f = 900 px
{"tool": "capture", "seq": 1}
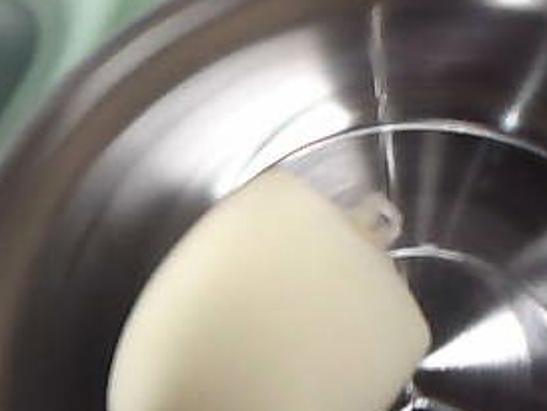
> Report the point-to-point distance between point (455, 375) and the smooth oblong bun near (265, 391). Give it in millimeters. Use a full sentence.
A string stretched from point (455, 375) to the smooth oblong bun near (265, 391) would measure 92 millimetres.
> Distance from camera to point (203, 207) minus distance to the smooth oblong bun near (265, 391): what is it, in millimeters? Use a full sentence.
Point (203, 207) is more remote from the camera than the smooth oblong bun near (265, 391) by 69 millimetres.
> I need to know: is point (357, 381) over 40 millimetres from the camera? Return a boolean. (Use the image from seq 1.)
true
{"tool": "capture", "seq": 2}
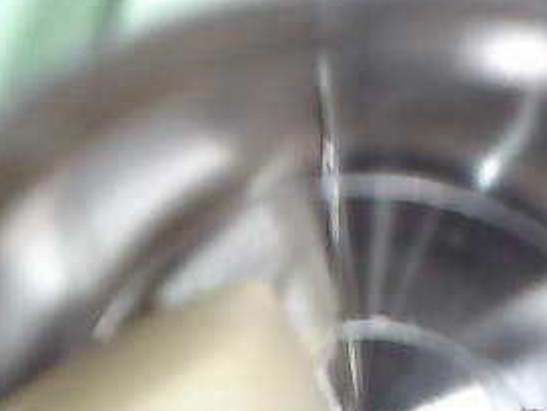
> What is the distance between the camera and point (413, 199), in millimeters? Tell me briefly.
Point (413, 199) sits 153 millimetres from the camera.
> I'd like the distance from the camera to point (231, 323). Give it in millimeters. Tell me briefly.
Point (231, 323) has a depth from the camera of 127 millimetres.
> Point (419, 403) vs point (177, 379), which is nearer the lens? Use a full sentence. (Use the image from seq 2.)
From the camera's viewpoint, the closer of point (419, 403) and point (177, 379) is point (177, 379).
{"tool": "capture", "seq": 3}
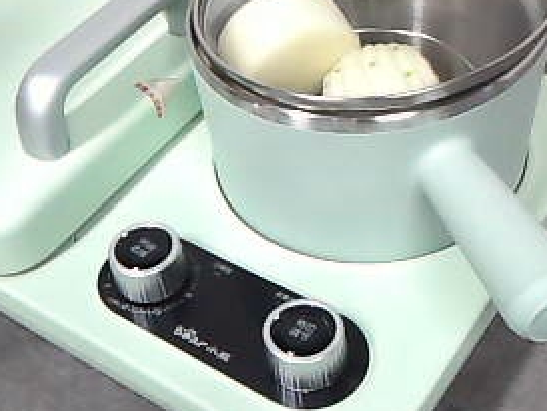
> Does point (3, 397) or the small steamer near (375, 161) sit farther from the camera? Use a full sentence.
Between point (3, 397) and the small steamer near (375, 161), the more distant from the lens is point (3, 397).
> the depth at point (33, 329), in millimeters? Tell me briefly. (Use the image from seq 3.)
The depth of point (33, 329) is 422 millimetres.
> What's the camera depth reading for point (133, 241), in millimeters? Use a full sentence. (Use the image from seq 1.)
The estimated depth of point (133, 241) from the camera is 161 millimetres.
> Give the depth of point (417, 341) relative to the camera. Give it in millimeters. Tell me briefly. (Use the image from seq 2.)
Looking through the camera, point (417, 341) is about 160 millimetres away.
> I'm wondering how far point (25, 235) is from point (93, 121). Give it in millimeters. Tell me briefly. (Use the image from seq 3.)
The 3D distance between point (93, 121) and point (25, 235) comes to 65 millimetres.
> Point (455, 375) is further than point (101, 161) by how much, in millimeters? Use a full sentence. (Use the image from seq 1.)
The depth offset of point (455, 375) relative to point (101, 161) is 36 millimetres.
